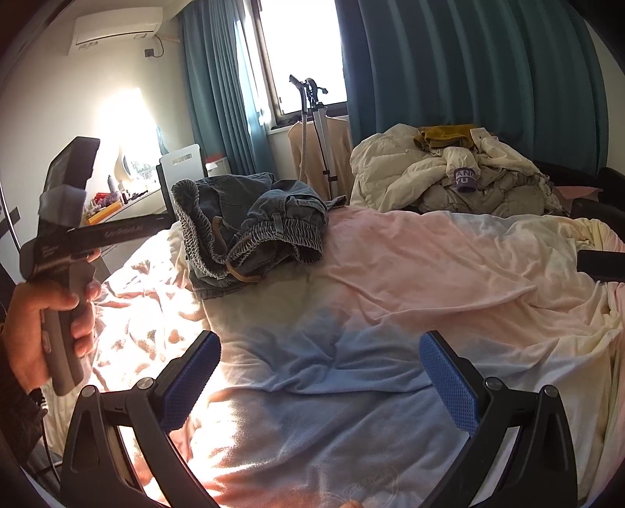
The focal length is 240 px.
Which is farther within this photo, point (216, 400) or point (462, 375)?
point (216, 400)

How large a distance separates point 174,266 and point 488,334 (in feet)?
1.922

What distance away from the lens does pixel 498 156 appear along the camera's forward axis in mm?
652

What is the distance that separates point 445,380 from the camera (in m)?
0.080

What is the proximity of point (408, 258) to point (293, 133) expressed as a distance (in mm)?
1281

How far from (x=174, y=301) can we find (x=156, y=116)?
1843mm

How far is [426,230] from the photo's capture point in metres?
0.390

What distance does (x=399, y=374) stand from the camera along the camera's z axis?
21.0cm

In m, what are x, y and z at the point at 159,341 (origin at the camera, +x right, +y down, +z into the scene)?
(-0.236, 0.116, 0.285)

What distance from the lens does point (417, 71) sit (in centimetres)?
89.1

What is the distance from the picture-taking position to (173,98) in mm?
1366

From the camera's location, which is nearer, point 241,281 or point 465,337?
point 465,337

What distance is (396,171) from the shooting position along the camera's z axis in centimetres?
89.0

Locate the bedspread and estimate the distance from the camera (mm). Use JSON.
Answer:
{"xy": [391, 313], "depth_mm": 274}

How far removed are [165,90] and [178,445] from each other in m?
2.239

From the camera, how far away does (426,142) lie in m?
0.829

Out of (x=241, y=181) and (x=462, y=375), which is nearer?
(x=462, y=375)

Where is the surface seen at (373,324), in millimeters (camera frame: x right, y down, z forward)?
(65, 72, 270)
